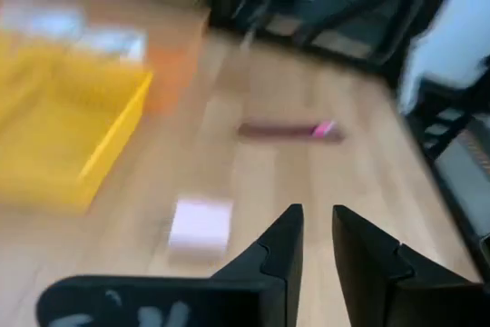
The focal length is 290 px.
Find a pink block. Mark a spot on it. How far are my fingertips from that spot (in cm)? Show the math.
Where the fingertips would meet: pixel (309, 218), depth ≈ 11.0 cm
Pink block: pixel (201, 222), depth ≈ 21.8 cm
Ahead = object depth - fingertip depth = 21.8 - 11.0 = 10.8 cm
Right of the fingertips ≈ -7.0 cm
Down from the fingertips ≈ 2.2 cm
Distance = √(ahead² + right² + down²) = √(10.8² + (-7.0)² + 2.2²) = 13.1 cm
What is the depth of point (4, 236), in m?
0.195
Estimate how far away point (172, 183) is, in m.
0.269
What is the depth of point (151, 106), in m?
0.327
